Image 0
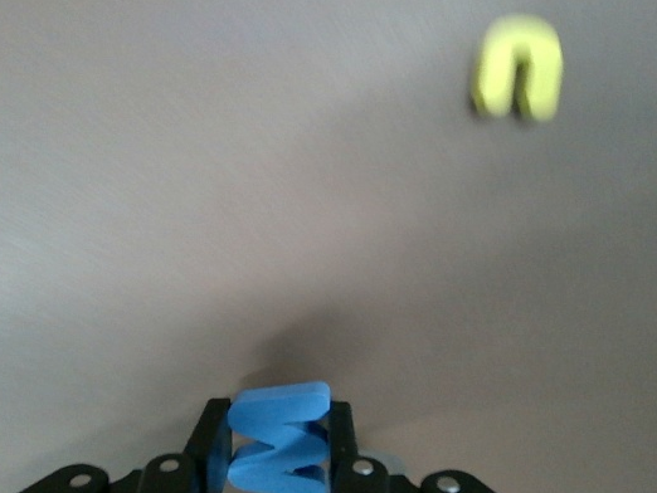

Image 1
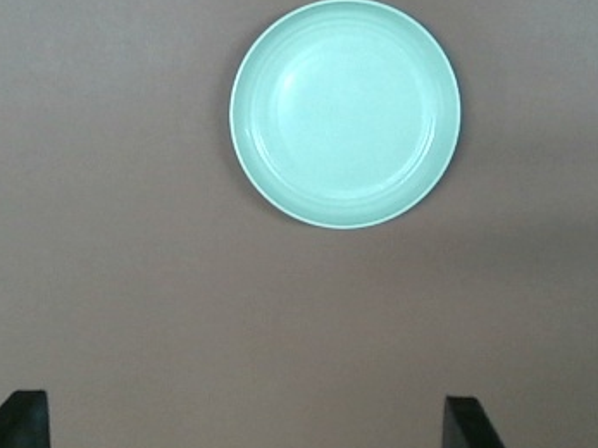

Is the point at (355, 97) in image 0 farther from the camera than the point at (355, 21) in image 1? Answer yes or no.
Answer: No
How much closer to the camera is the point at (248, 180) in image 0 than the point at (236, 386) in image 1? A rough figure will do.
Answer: 50 centimetres
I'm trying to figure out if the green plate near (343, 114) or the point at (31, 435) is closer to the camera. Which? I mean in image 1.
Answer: The point at (31, 435)
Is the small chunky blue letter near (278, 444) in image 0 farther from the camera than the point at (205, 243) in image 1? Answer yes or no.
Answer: No
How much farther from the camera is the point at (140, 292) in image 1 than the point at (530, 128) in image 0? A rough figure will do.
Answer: 48 centimetres
